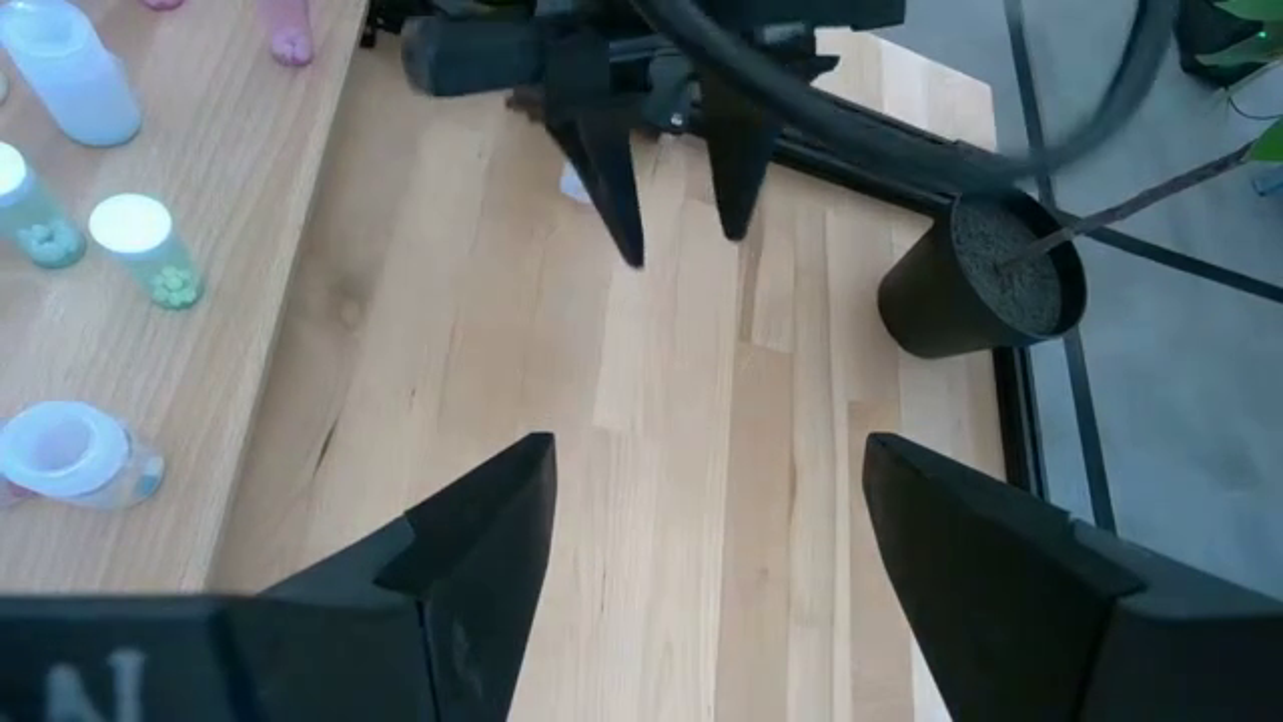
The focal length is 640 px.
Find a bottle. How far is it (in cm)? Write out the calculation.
Pixel: (73, 71)
Endpoints: (36, 94), (103, 47)
Apparent size = √((103 - 36)² + (94 - 47)²) = 82 px
Physical size ≈ 3.7 cm
Distance from the camera = focal length × physical size / apparent size = 640 × 3.7 / 82 = 28.9 cm
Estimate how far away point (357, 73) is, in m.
0.429
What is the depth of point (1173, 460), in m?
1.918
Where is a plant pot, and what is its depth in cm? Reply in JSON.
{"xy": [943, 321], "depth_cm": 46.4}
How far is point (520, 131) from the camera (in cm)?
46.0
